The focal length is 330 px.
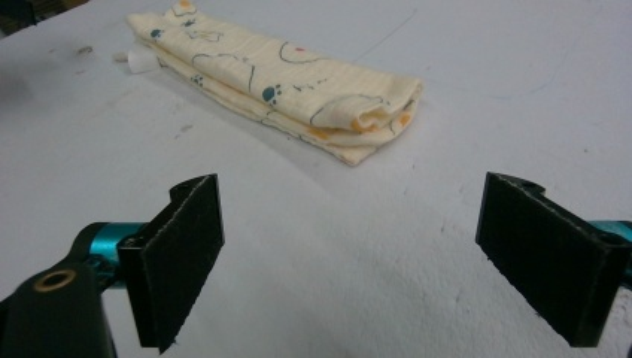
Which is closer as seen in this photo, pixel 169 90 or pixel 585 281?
pixel 585 281

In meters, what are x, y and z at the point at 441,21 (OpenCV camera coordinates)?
(0.111, -0.138, 0.283)

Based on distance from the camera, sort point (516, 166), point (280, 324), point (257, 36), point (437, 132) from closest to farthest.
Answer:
point (280, 324) < point (516, 166) < point (437, 132) < point (257, 36)

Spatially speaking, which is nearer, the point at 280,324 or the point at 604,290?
the point at 604,290

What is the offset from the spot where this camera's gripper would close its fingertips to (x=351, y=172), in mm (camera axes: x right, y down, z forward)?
(12, -10, 74)

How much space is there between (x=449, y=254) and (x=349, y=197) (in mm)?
57

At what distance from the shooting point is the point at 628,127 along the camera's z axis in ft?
0.578

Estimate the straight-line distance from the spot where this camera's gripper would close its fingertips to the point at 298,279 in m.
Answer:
0.056

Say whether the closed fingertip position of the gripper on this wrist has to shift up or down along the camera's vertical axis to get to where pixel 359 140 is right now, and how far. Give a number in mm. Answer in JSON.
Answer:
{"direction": "up", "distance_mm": 28}

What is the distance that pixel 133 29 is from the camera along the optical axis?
0.303 meters

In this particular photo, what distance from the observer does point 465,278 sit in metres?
0.137

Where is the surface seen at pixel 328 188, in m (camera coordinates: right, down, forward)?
(0.007, 0.006, 0.181)

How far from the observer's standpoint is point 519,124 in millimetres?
190

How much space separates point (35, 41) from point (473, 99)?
51.9cm

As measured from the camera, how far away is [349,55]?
10.60 inches

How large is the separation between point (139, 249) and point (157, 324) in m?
0.016

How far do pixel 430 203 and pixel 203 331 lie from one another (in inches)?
4.81

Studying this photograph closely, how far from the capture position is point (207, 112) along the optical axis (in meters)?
0.248

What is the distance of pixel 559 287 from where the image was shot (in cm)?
7.1

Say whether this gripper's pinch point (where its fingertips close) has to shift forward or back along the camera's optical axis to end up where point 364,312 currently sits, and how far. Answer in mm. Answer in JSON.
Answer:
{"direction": "forward", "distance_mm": 23}

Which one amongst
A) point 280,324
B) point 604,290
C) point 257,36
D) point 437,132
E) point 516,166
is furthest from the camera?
point 257,36

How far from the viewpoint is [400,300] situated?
13.6 centimetres

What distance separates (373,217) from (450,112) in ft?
0.307

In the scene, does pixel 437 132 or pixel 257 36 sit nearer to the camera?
pixel 437 132

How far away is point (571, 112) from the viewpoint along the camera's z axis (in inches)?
7.46

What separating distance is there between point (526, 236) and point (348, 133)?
0.115 m

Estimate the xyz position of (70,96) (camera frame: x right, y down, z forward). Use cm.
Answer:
(-23.0, -7.7, 30.2)
